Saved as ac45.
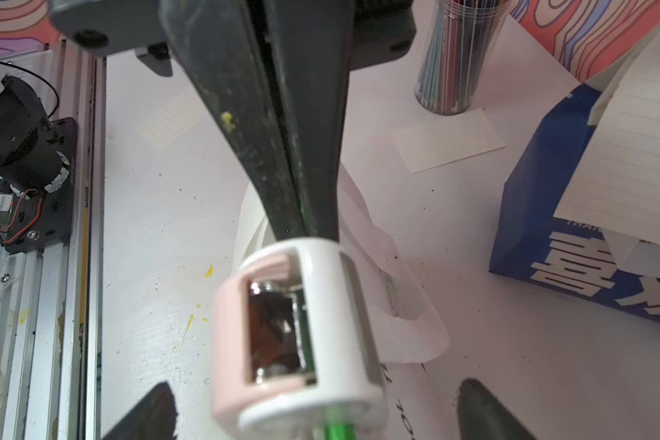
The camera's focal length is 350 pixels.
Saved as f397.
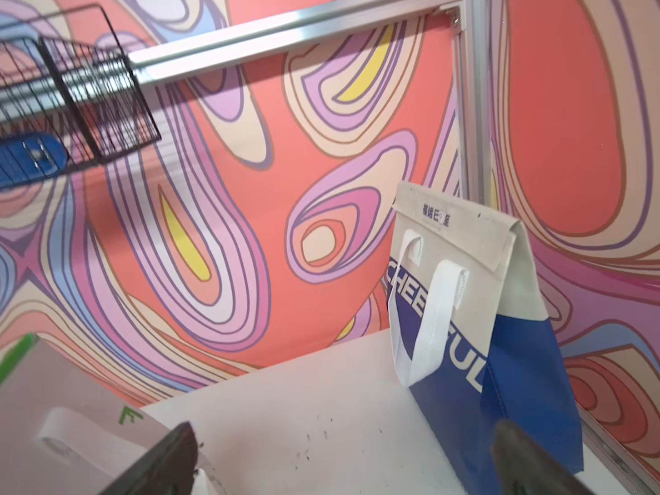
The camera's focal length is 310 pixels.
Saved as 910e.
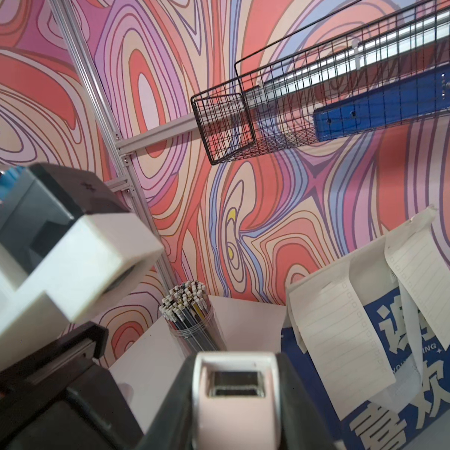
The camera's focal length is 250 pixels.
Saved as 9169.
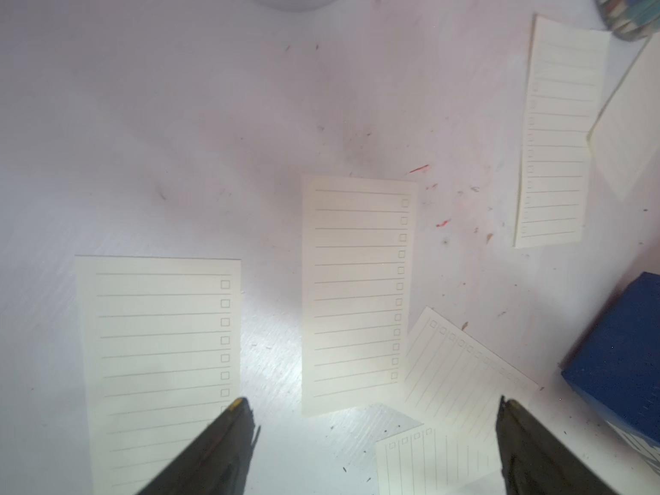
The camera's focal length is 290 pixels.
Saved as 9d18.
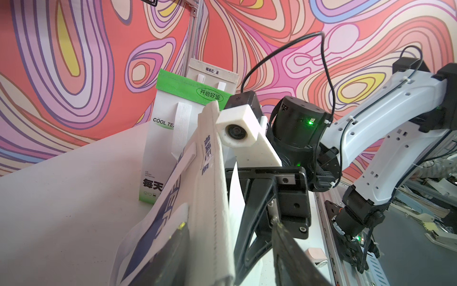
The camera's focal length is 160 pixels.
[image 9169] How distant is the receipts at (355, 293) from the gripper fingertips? 88 millimeters
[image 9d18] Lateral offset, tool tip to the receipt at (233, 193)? right: 4 millimeters
